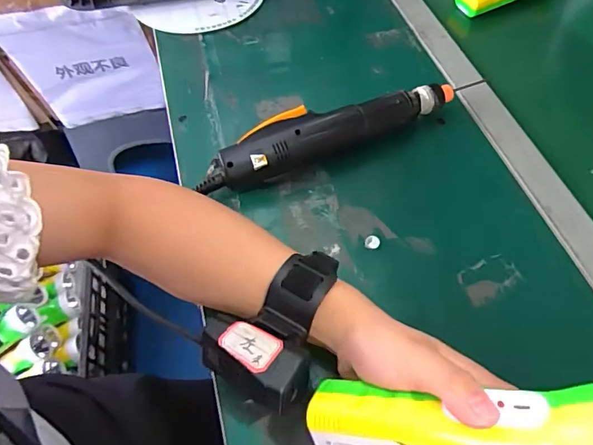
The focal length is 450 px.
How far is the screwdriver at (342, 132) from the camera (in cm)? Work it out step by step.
Edge pixels: (196, 186), (452, 86)
Real size parallel to the image plane ≈ 26.1 cm
Size in pixels = √((452 − 196)² + (186 − 86)²) = 275 px
Distance from the camera = focal length × real size ÷ size in pixels = 450 × 26.1 ÷ 275 = 42.7 cm
